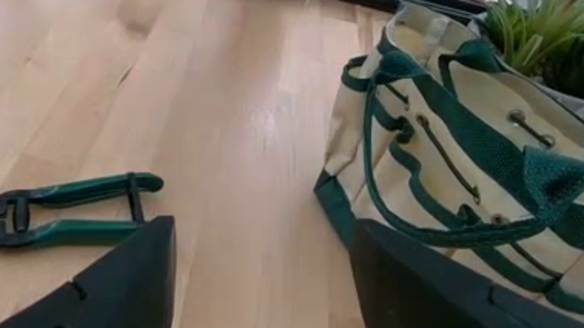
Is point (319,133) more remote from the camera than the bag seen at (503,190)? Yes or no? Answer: yes
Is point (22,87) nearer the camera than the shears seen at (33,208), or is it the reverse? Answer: shears seen at (33,208)
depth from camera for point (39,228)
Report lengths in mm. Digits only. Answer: 294
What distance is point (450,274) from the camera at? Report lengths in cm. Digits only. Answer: 8.2
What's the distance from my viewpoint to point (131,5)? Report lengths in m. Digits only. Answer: 0.535
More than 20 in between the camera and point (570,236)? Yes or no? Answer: no
